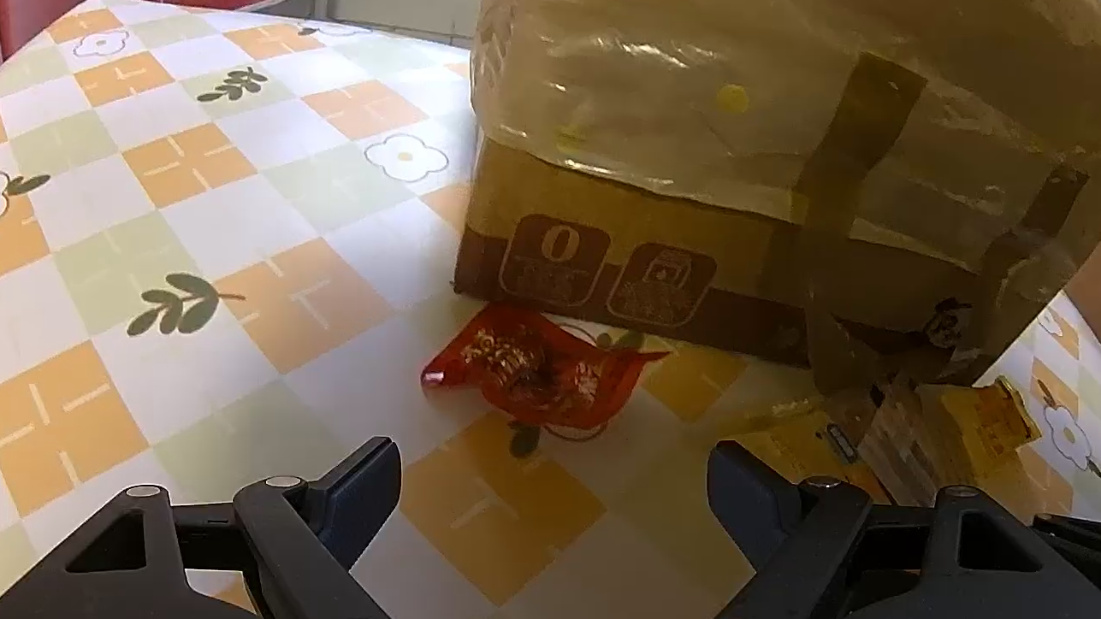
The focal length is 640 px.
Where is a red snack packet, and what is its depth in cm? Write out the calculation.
Position in the image: (532, 370)
Opposite edges: (450, 342), (627, 398)
Size in the image = √((627 - 450)² + (398 - 342)²) = 186 px
True size ≈ 7.0 cm
Depth = focal length × true size / size in the image = 640 × 7.0 / 186 = 24.1 cm
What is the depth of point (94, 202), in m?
0.24
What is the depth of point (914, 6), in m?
0.16
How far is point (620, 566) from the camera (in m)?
0.20
